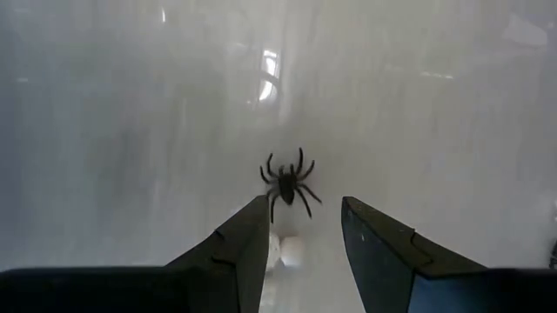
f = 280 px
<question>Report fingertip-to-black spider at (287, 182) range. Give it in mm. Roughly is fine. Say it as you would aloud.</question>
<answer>twenty-five millimetres</answer>
